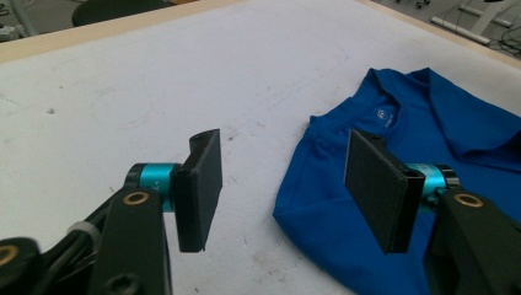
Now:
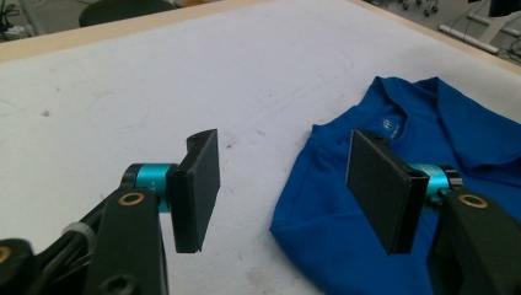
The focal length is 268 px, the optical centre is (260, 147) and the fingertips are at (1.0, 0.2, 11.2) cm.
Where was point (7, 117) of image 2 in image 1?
[13, 115]
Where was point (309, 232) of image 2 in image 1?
[310, 216]
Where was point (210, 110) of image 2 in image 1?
[211, 104]
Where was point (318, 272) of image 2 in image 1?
[320, 252]
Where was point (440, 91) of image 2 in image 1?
[432, 81]
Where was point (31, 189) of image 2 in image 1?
[41, 184]
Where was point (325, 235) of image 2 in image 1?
[325, 219]
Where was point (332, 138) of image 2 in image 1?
[329, 128]
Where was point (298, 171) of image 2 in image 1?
[298, 160]
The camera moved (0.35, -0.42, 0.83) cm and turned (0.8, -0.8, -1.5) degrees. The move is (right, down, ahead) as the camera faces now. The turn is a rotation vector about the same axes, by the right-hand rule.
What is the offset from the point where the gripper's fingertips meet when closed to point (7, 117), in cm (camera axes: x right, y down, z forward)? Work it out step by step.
Match in image 1: (13, 115)
Lens distortion: small
With the camera's turn undone = (13, 115) rotated by (-0.8, 0.8, 1.5) degrees = (21, 113)
Shift in x = 21 - 7 = 14 px
Pixels from centre = 21 - 260 = -239 px
Depth = (focal length * move right - pixels from centre * move ahead) / shift = (268 * 0.35 - (-239) * 0.83) / 14 = (93.8 - (-198.37)) / 14 = 292.17 / 14 = 20.9 cm
Right of the camera ≈ -19.9 cm
Down from the camera ≈ -2.4 cm
Offset = (right, down, depth) - fingertips = (-19.9, -2.4, 20.9) - (1.0, 0.2, 11.2) = (-20.9, -2.6, 9.7) cm
If I closed now, would that point be between the fingertips? no
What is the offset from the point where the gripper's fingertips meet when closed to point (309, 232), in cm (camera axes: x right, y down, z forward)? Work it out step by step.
Match in image 1: (310, 216)
Lens distortion: small, but there's too little parallax to triangulate reliably
Depth by eye ≈ 16.2 cm
Right of the camera = (x - centre x) * depth / focal length = (309 - 260) * 16.2 / 268 = 3.0 cm
Down from the camera = (y - centre y) * depth / focal length = (232 - 147) * 16.2 / 268 = 5.1 cm
Offset = (right, down, depth) - fingertips = (3.0, 5.1, 16.2) - (1.0, 0.2, 11.2) = (2.0, 4.9, 5.0) cm
If I closed now, would that point be between the fingertips? no
